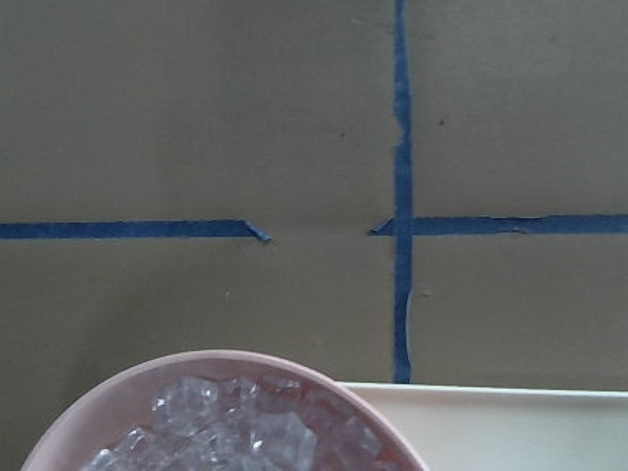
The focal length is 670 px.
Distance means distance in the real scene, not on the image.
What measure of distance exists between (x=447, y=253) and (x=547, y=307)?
0.195 feet

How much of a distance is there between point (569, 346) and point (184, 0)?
29.9 cm

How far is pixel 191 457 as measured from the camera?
317mm

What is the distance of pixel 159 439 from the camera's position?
323mm

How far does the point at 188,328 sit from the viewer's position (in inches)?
15.28

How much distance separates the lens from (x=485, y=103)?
37.4 cm

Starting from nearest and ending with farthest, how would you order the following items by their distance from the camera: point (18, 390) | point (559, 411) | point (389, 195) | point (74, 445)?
point (74, 445) → point (559, 411) → point (389, 195) → point (18, 390)

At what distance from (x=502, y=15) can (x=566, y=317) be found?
170 millimetres

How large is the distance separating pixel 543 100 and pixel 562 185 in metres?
0.05

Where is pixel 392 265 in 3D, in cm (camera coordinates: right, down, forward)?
(4.4, 1.7, 37.2)

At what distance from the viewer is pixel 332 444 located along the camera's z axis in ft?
1.00

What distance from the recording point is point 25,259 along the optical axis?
41.2 centimetres

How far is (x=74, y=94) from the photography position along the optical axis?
1.372ft

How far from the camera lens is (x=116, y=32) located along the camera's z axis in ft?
1.37

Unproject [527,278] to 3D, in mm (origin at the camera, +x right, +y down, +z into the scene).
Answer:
(115, 23, 359)

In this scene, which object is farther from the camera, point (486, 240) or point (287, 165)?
point (287, 165)

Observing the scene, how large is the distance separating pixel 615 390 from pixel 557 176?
117 mm

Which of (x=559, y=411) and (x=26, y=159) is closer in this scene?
(x=559, y=411)

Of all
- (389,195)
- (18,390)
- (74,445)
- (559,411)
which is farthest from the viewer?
(18,390)

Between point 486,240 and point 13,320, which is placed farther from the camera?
point 13,320

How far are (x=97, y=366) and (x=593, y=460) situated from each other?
0.923 feet

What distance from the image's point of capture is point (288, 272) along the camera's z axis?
1.253 ft

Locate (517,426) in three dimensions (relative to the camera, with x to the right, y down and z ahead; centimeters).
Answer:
(10.7, 10.1, 34.8)
